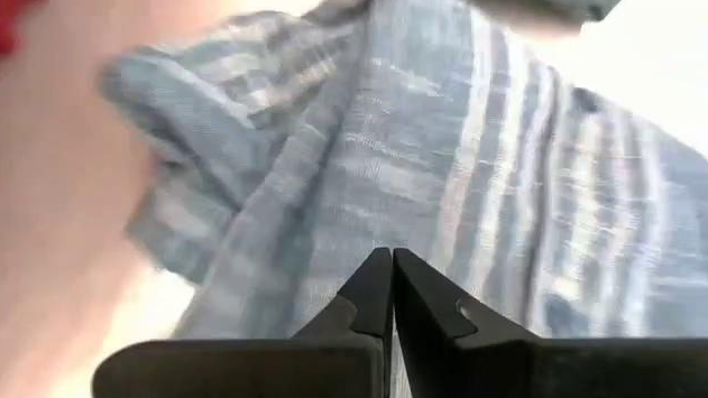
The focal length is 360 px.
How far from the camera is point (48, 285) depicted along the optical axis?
0.148 m

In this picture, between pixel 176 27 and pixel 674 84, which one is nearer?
pixel 176 27

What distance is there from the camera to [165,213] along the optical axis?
0.157 metres

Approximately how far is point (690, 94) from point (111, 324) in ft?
1.413

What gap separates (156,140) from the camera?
162mm

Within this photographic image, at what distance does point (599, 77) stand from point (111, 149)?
0.319 meters

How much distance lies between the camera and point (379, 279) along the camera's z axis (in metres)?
0.082

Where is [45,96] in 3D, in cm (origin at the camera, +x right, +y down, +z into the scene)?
(-14.0, -4.6, 16.5)

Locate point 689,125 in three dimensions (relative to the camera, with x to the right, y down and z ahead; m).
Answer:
(0.269, -0.059, 0.286)

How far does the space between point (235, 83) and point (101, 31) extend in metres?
0.075

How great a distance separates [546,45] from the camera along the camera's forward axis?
10.16 inches

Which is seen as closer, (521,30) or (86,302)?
(86,302)

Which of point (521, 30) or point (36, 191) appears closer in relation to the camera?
point (36, 191)

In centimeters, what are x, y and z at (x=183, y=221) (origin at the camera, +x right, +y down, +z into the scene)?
(-7.3, 1.0, 15.6)

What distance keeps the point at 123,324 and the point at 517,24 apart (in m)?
0.293

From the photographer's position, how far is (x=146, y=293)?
0.515 feet

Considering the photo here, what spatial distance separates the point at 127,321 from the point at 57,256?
0.040 metres

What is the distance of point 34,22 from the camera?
0.172 m

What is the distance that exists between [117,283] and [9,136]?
0.079m

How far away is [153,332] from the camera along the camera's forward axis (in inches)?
6.07

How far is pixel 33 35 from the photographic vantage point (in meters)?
0.170
